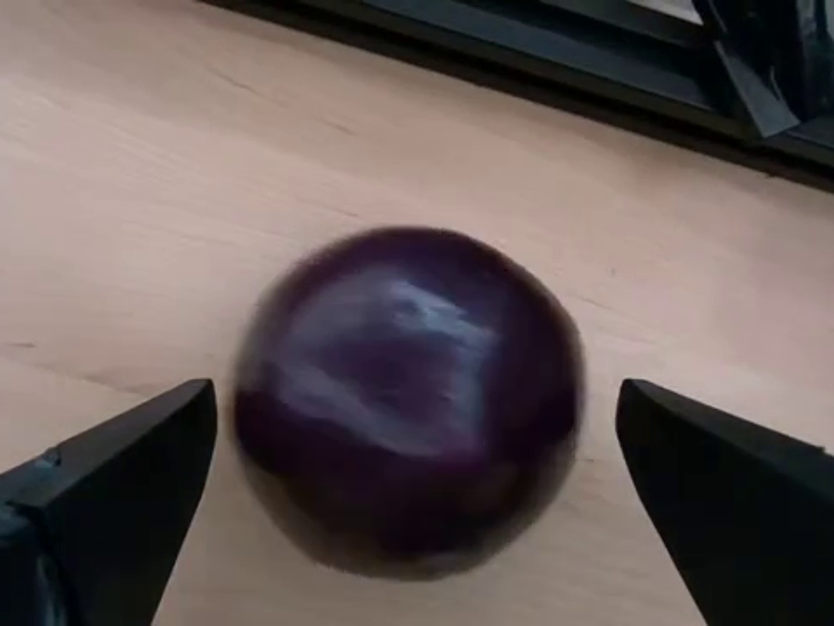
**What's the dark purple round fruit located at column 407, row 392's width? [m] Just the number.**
0.063

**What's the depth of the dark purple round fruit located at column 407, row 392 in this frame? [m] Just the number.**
0.089

